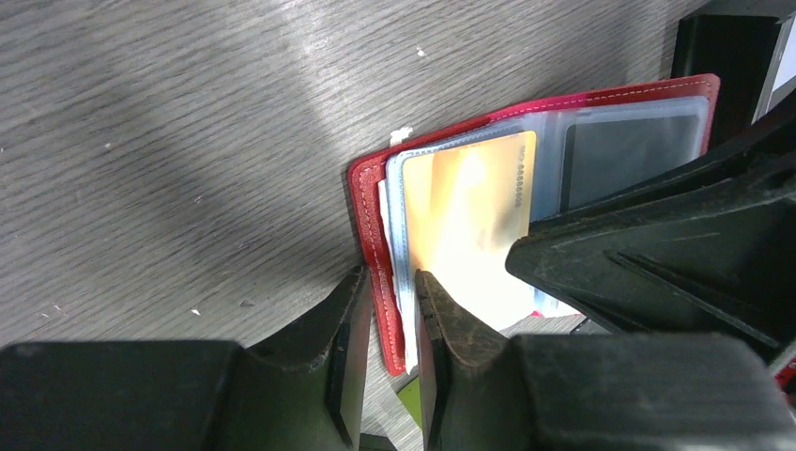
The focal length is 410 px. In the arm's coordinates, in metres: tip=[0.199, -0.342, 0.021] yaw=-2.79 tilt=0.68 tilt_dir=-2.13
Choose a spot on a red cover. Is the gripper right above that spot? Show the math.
Red cover: pixel (700, 85)
Where the gripper would land: (389, 276)
Gap right in the image ~ 0.128 m
Gap up in the image ~ 0.062 m
Image right, in the arm's axes = (cos(yaw), sin(yaw)) = (cos(-2.79), sin(-2.79)) = (-0.939, -0.344)
Image up, in the arm's axes = (-sin(yaw), cos(yaw)) = (0.344, -0.939)
Move = gap right * image right + gap up * image up = 0.128 * (-0.939, -0.344) + 0.062 * (0.344, -0.939) = (-0.099, -0.102) m
New position = tip + move = (0.199, -0.342) + (-0.099, -0.102) = (0.100, -0.444) m
Distance to move = sqrt((-0.099)**2 + (-0.102)**2) = 0.142 m
Lined up (within 0.02 m)? 0.142 >= 0.02, so no
